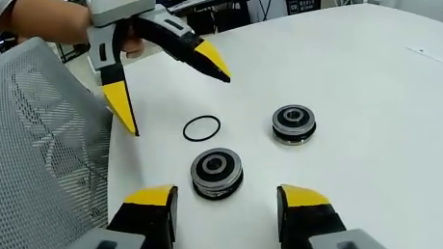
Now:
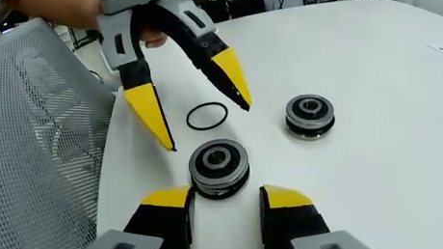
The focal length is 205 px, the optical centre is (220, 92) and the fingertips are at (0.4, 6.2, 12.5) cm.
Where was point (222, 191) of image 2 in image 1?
[220, 192]
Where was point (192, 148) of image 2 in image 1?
[191, 156]
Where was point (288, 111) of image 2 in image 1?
[274, 121]
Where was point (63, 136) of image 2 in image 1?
[60, 149]
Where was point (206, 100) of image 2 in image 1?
[200, 114]
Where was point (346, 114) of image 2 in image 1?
[330, 119]
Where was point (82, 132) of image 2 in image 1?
[79, 145]
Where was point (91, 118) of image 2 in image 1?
[86, 131]
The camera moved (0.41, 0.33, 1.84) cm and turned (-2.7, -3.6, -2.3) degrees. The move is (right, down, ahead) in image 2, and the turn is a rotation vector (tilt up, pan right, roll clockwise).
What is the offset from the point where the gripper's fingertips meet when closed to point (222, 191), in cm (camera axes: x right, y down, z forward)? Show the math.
Same point in image 1: (220, 192)
Lens distortion: too large to triangulate
Estimated depth: about 12.1 cm
Right of the camera: about 0.1 cm
Down from the camera: about 6.3 cm
From the fingertips = (right, down, depth) - fingertips = (0.1, 6.3, 12.1) - (0.4, 6.2, 12.5) = (-0.3, 0.1, -0.4) cm
Between the fingers? yes
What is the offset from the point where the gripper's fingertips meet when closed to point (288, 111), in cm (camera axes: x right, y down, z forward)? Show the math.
Same point in image 1: (274, 121)
Lens distortion: small
Without the rotation = (274, 121) rotated by (2.7, 3.6, 2.3) degrees = (287, 114)
Shift in y = 114 - 111 = 3 px, too small to triangulate
Estimated depth: about 16.2 cm
Right of the camera: about 5.6 cm
Down from the camera: about 1.6 cm
From the fingertips = (right, down, depth) - fingertips = (5.6, 1.6, 16.2) - (0.4, 6.2, 12.5) = (5.2, -4.6, 3.7) cm
Between the fingers? no
